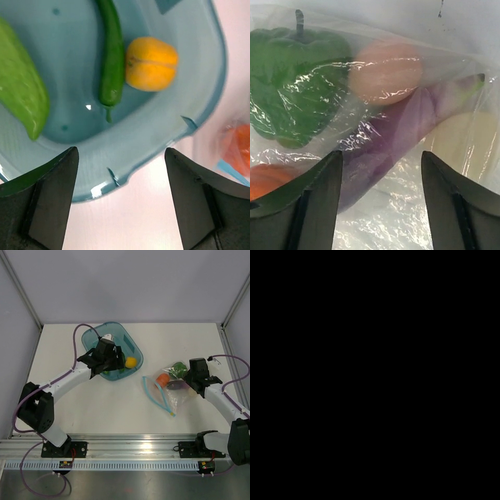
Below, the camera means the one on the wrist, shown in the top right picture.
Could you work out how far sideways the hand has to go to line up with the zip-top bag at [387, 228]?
0.5 cm right
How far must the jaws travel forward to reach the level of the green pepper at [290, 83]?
5.3 cm
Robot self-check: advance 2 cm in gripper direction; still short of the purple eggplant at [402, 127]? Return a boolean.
True
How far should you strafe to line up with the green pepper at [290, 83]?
6.1 cm left
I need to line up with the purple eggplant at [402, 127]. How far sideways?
1.4 cm right
